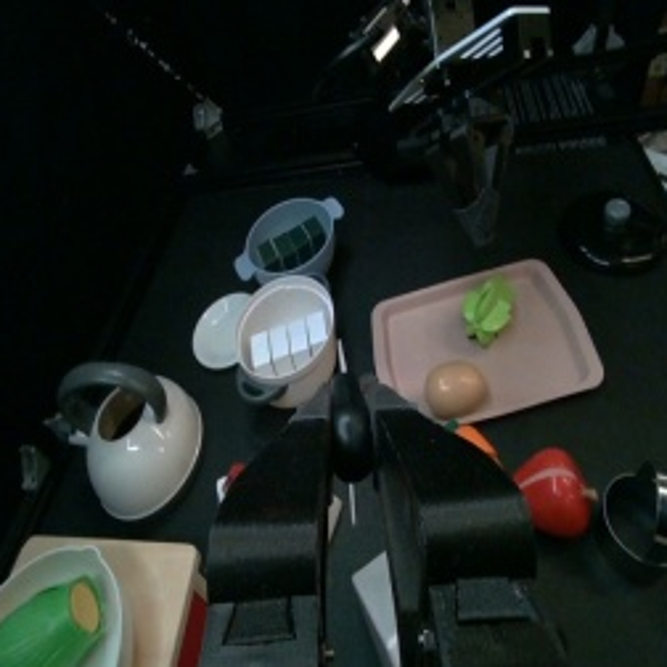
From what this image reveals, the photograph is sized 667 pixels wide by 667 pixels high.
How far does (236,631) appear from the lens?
0.07 metres

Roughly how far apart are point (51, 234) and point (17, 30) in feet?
0.58

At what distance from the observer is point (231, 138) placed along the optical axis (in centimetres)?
82.3

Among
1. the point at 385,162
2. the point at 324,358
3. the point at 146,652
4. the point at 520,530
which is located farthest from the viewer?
the point at 385,162

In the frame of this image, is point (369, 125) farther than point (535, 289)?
Yes

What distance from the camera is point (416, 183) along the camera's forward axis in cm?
64.7

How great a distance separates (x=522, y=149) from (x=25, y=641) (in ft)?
2.32

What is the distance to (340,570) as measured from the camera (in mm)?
382

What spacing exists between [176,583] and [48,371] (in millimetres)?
357

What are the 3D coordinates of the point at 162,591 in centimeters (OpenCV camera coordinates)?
(-11.3, 12.8, 27.2)

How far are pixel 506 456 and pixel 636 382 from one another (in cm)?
14.7

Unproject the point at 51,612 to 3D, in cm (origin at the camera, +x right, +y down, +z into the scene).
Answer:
(-16.1, 12.0, 23.5)

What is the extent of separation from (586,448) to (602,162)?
358 mm

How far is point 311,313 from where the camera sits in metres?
0.49

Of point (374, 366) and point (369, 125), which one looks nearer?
point (374, 366)

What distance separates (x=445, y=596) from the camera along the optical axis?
71mm

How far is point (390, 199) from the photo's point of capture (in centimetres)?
64.0

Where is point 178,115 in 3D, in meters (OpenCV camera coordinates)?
(-0.290, -0.307, 0.775)

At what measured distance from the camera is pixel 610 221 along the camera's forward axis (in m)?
0.48

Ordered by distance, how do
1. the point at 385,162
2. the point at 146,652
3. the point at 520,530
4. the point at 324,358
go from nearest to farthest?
the point at 520,530 < the point at 146,652 < the point at 324,358 < the point at 385,162

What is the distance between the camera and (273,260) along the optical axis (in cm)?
53.7

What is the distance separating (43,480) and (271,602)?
0.55 meters

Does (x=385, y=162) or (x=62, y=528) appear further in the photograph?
(x=385, y=162)
